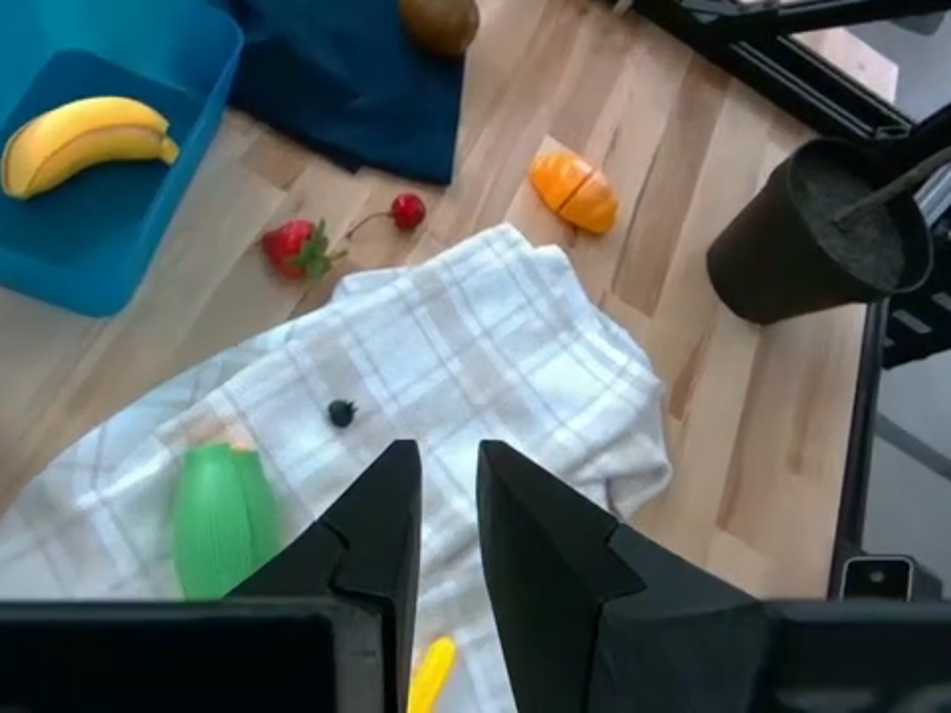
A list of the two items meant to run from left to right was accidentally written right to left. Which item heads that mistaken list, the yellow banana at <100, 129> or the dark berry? the dark berry
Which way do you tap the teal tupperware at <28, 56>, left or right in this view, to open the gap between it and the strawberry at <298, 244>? left
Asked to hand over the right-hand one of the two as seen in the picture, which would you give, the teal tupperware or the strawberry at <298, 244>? the strawberry
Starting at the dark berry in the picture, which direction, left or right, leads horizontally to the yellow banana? left
